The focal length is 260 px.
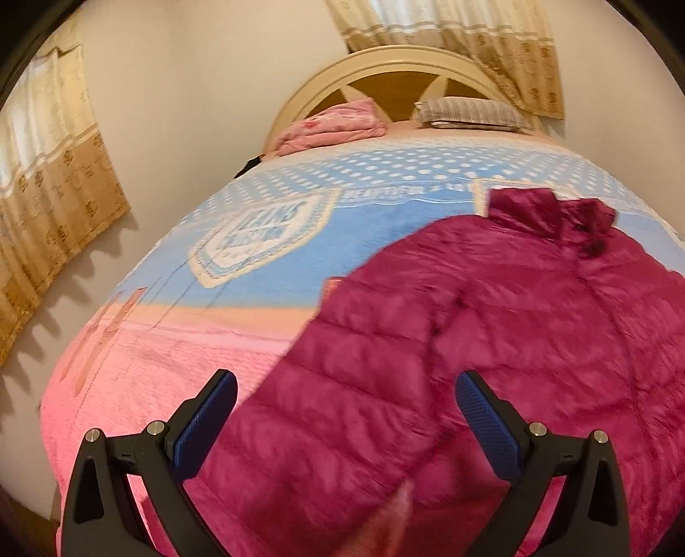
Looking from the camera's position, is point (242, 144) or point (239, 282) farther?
point (242, 144)

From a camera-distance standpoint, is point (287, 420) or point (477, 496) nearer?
point (477, 496)

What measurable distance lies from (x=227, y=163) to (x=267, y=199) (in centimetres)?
158.2

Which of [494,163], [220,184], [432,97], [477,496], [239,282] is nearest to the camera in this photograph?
[477,496]

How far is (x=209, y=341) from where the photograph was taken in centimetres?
28.5

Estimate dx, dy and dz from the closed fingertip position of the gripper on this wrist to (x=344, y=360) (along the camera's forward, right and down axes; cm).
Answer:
(6.2, 0.1, 1.4)

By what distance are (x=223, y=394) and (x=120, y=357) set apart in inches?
14.25

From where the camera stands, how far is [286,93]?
1.361m

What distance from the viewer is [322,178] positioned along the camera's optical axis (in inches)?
26.47

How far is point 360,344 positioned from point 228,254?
35.5 centimetres

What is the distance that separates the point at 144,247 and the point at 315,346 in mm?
1596

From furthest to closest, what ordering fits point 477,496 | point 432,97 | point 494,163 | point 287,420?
point 432,97, point 494,163, point 287,420, point 477,496

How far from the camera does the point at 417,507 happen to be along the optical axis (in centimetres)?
11.5

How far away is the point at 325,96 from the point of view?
1316 millimetres

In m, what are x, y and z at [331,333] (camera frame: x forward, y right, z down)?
(0.216, -0.011, 0.032)

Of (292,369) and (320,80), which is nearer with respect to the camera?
(292,369)

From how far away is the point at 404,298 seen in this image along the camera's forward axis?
0.701 ft

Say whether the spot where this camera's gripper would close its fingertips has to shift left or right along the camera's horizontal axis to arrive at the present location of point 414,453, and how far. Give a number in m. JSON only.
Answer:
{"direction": "right", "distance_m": 0.042}

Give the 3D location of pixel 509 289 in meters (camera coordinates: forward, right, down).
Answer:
(0.209, 0.151, -0.005)

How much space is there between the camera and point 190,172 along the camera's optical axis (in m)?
1.537

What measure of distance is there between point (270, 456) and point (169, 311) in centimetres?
31.1

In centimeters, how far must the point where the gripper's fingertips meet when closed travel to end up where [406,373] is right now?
5.8

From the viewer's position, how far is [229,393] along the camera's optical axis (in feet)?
0.314

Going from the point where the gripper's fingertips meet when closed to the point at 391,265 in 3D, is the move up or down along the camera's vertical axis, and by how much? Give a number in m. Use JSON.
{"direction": "up", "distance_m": 0.064}

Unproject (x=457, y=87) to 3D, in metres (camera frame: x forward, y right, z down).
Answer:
(1.097, 0.668, -1.231)

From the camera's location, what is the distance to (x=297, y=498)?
130 mm

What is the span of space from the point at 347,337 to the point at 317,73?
174.7 cm
